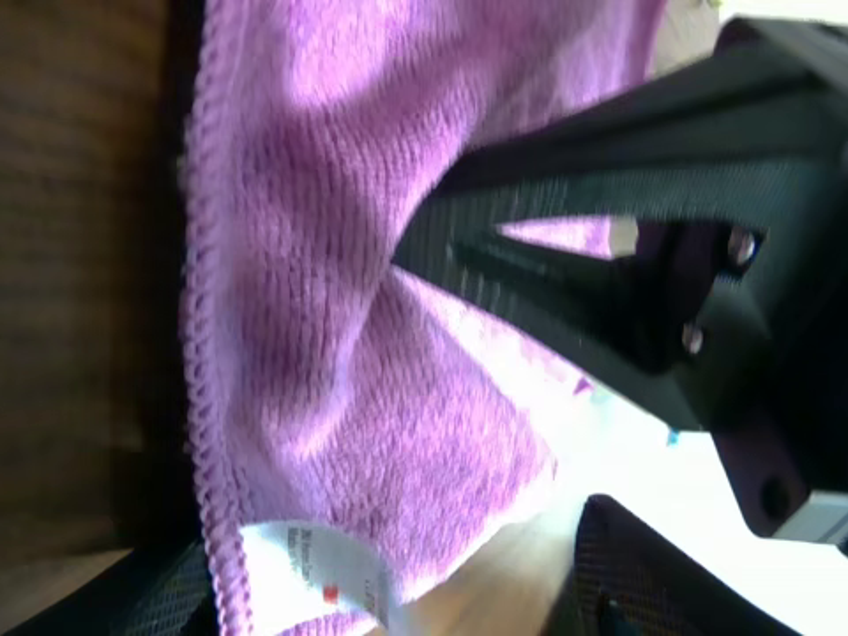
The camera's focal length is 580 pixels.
how far till the fingertips are even with the purple cloth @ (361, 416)
Approximately 2.8 centimeters.

For alignment with the white tag, what lateral step should the arm take?
1.5 centimeters left.

In end-effector terms, how much left/right and up/down until the tool tip points at the purple cloth?
0.9 centimeters left; 0.1 centimeters up.

